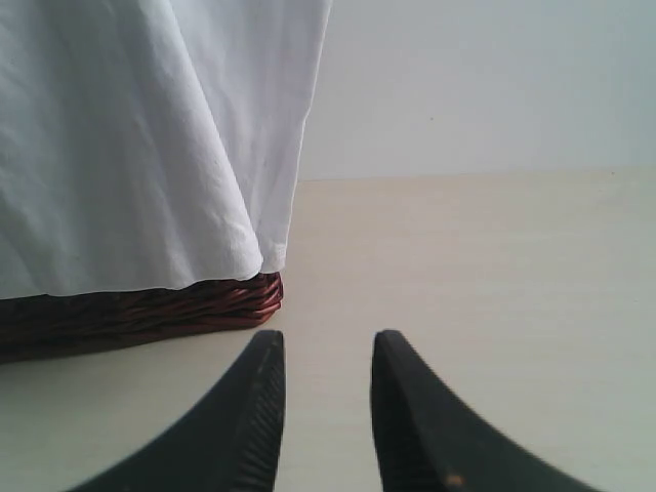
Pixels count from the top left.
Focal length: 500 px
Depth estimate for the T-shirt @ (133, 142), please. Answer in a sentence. The T-shirt @ (133, 142) appears at a camera distance of 27.9 centimetres.
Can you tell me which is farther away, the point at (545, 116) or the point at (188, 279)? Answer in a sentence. In terms of distance to the camera, between the point at (545, 116) and the point at (188, 279) the larger belongs to the point at (545, 116).
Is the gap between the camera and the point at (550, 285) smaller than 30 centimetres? nope
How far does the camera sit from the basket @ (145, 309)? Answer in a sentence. The range from the camera to the basket @ (145, 309) is 41.2 centimetres.
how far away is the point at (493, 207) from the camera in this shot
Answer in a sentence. As far as I can tell, the point at (493, 207) is 58.6 centimetres from the camera.
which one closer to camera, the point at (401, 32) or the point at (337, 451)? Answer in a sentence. Out of the point at (401, 32) and the point at (337, 451), closest to the camera is the point at (337, 451).
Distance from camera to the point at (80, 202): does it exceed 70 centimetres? nope
